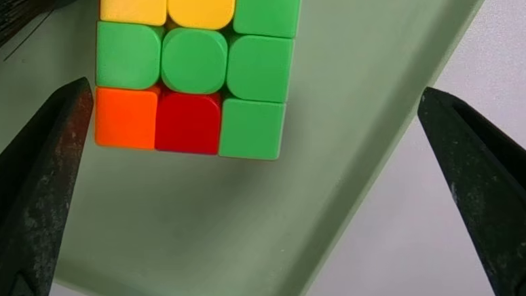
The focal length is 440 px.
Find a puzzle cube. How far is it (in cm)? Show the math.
Pixel: (197, 55)
Edges: (96, 48), (290, 64)
Apparent span = √((290 − 96)² + (64 − 48)²) = 195 px
True span ≈ 5.4 cm
Depth = focal length × true span ÷ apparent span = 440 × 5.4 ÷ 195 = 12.2 cm
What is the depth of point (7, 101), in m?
0.180
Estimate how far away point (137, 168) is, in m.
0.190
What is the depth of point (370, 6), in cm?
17.5
